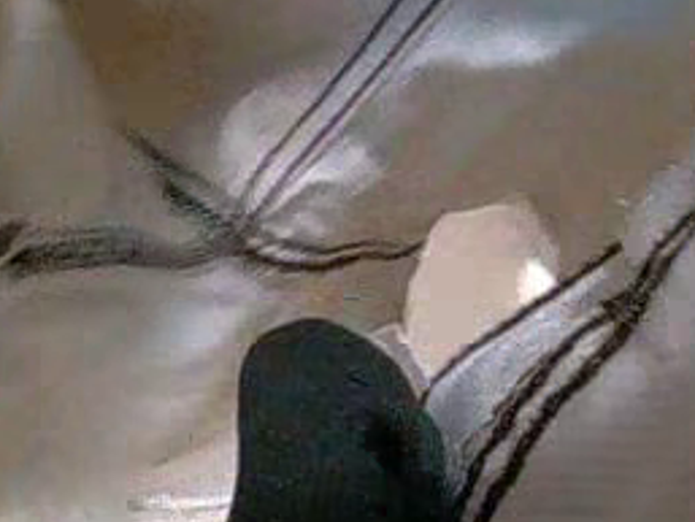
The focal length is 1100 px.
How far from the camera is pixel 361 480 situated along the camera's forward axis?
0.075m

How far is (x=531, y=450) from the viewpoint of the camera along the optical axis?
73 millimetres

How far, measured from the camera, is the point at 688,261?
0.075 m

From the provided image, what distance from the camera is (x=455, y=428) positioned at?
0.081 metres

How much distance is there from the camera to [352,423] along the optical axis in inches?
3.19

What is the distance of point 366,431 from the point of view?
0.080m

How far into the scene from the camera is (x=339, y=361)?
91 millimetres
